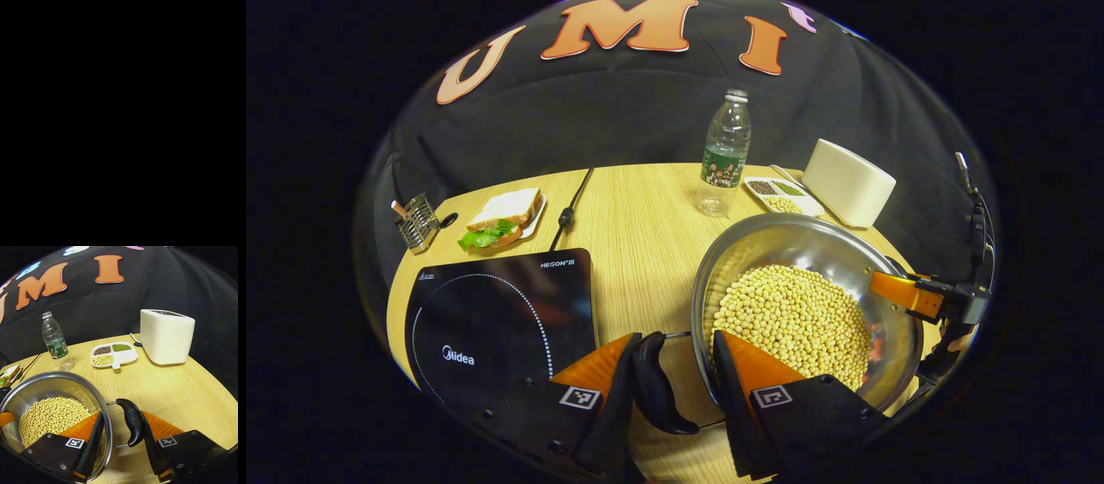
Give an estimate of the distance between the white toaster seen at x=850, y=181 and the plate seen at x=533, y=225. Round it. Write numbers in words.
Fifty-nine centimetres.
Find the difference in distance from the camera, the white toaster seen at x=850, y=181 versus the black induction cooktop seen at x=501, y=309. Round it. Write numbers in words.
Nineteen centimetres.
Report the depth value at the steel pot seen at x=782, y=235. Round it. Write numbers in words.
Twenty-two centimetres.
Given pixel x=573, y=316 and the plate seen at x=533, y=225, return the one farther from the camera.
The plate seen at x=533, y=225.
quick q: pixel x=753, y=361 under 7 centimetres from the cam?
Nope.
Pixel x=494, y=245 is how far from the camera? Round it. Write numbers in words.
Twenty-two centimetres.
